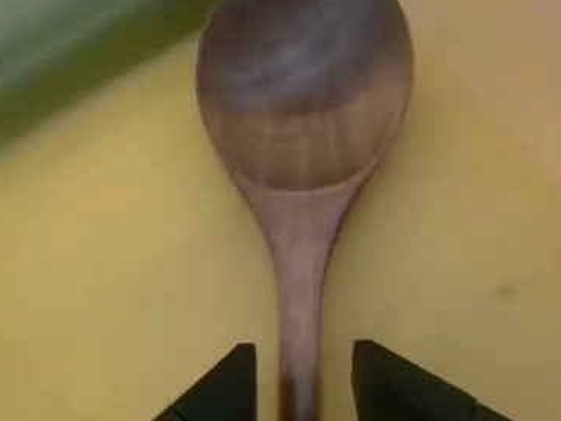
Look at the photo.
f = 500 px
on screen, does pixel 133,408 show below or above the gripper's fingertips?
below

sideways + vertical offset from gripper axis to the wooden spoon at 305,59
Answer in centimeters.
right by 0.3 centimeters / up by 6.3 centimeters

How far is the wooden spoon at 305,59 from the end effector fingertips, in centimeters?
7.2 centimeters

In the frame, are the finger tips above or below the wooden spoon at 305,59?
below

